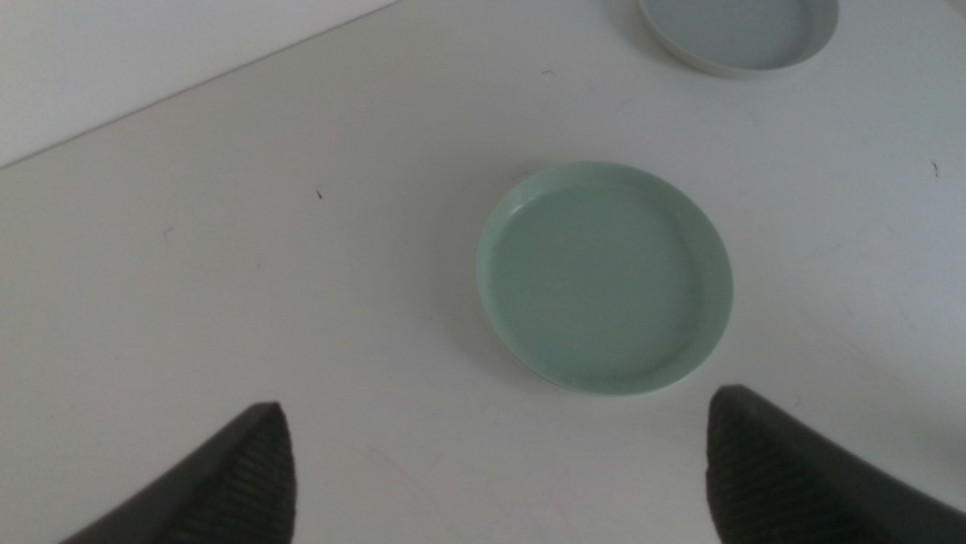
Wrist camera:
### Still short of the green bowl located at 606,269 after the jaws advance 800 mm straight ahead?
no

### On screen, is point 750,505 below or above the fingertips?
below

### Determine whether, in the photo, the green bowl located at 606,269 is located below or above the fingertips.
above

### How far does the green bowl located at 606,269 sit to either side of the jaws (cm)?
9.2 to the right

